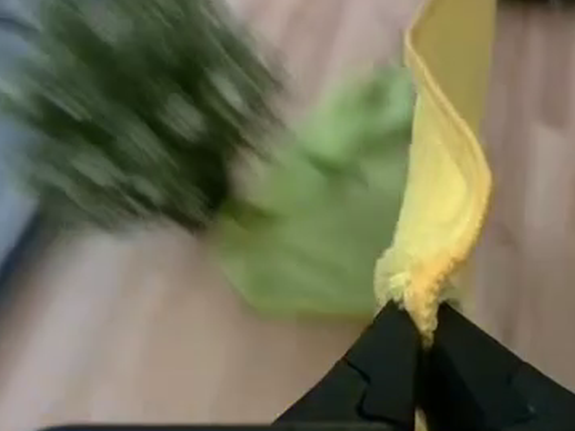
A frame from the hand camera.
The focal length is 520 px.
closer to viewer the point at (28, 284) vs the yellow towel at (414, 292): the yellow towel at (414, 292)
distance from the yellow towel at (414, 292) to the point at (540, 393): 3.9 cm
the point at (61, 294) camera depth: 45.4 cm
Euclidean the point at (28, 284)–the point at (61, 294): 3.0 cm
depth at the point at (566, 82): 51.5 cm
